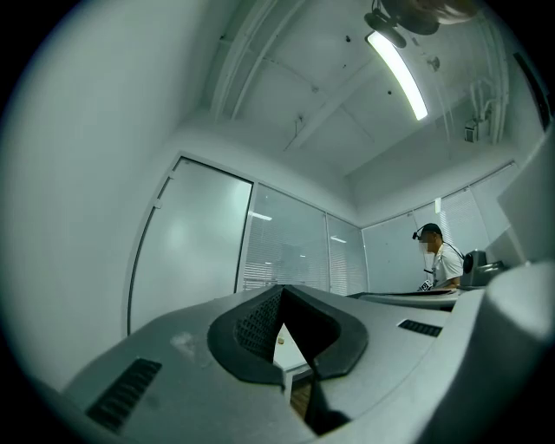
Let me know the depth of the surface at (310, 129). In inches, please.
74.7 inches

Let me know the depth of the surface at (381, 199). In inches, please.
96.5 inches

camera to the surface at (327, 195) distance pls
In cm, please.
236.0 centimeters

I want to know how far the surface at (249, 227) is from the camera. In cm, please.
133.7 centimeters

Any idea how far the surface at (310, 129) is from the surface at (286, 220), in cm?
159.9 centimeters

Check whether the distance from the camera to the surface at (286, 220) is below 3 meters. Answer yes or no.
yes

